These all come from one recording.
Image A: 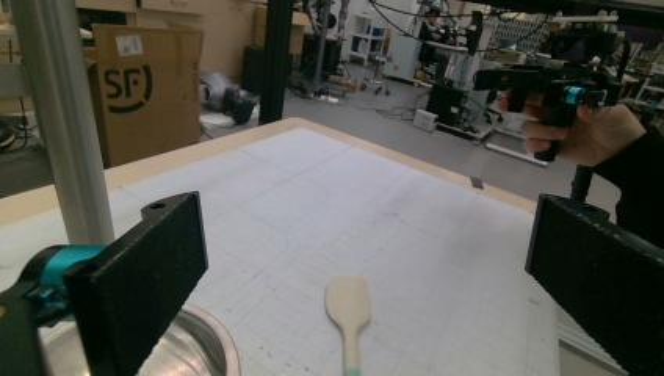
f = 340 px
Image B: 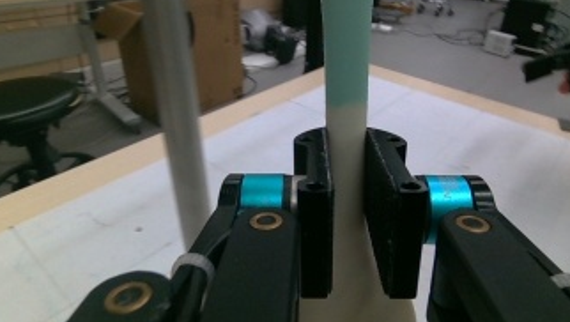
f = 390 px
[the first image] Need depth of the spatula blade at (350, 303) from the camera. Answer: approx. 32.4 cm
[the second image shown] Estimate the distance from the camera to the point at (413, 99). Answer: approx. 66.6 cm
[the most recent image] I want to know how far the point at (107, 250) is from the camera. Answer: approx. 36.9 cm
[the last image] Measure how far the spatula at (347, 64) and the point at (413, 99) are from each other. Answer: approx. 62.2 cm
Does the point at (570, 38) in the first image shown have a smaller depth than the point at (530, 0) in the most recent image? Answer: yep
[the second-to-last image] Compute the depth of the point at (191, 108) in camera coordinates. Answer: approx. 187.8 cm
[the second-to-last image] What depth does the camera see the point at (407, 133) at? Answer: approx. 312.3 cm
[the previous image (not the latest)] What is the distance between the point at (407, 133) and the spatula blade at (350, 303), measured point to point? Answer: approx. 294.3 cm
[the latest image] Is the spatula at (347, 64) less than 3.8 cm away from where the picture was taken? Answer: nope
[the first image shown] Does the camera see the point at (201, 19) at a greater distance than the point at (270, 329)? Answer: yep
